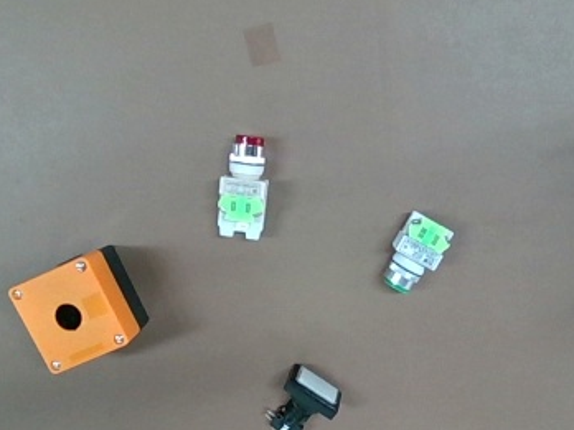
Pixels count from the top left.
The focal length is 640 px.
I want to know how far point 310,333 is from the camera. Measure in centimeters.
Approx. 55.2 centimetres.
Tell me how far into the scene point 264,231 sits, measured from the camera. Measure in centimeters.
Approx. 54.4 centimetres.
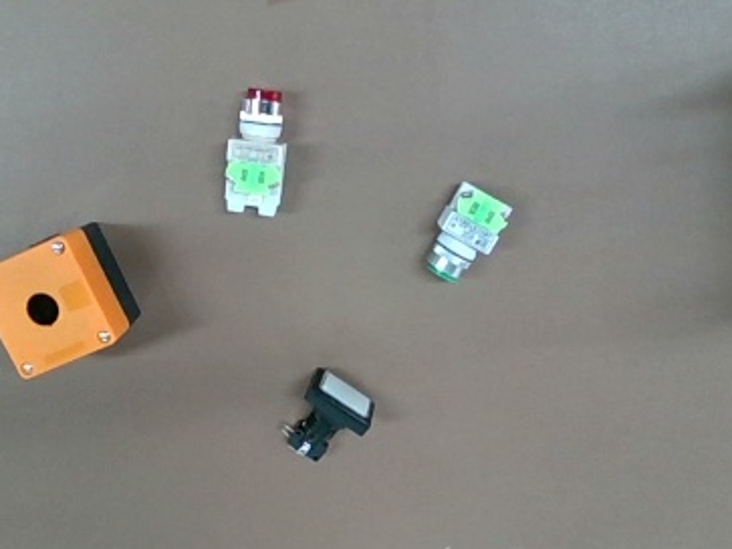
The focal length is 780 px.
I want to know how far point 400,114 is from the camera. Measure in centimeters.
Approx. 52.9 centimetres.
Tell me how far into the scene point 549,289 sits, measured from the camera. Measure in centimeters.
Approx. 55.8 centimetres.
